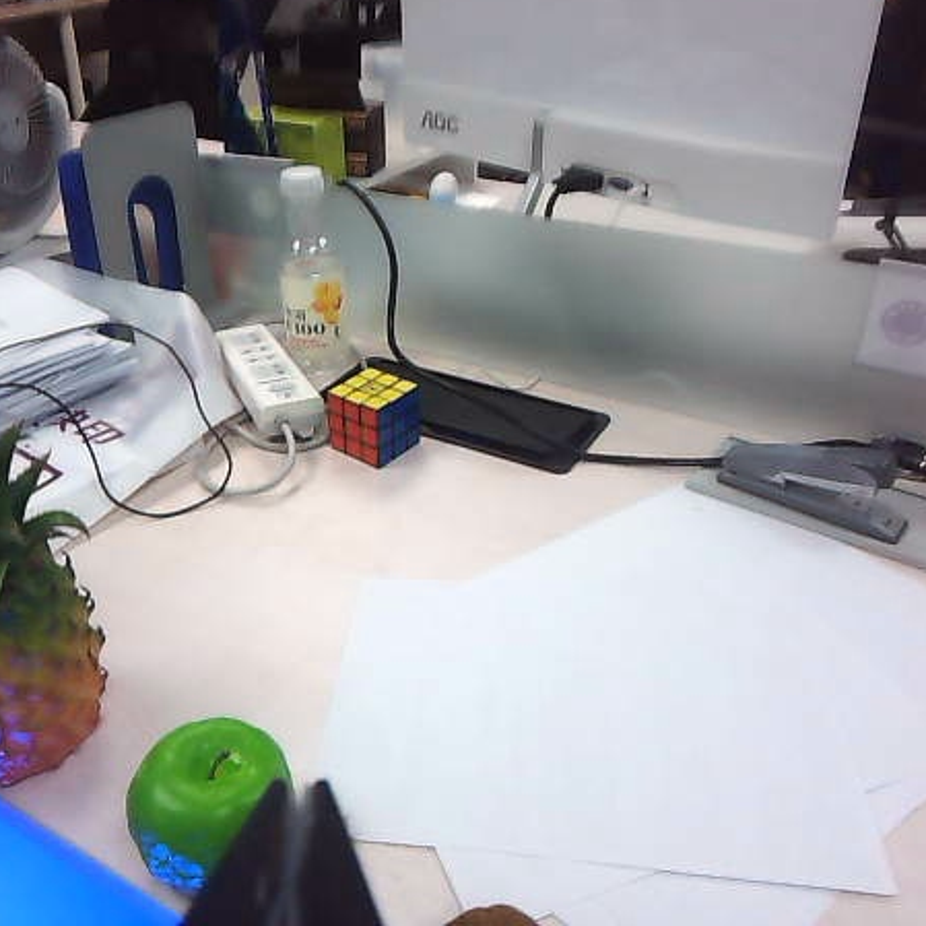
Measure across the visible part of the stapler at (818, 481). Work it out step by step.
True size ≈ 5.3 cm
Opposite edges: (807, 513), (831, 446)
Size in pixels = sqrt((831 - 807)^2 + (513 - 446)^2) = 71 px
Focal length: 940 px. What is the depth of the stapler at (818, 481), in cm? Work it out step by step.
Depth = focal length * true size / size in pixels = 940 * 5.3 / 71 = 70.2 cm
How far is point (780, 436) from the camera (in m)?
0.82
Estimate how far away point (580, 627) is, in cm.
62.0
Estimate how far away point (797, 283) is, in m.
0.75
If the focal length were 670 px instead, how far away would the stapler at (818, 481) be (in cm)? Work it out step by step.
Depth = focal length * true size / size in pixels = 670 * 5.3 / 71 = 50.0 cm
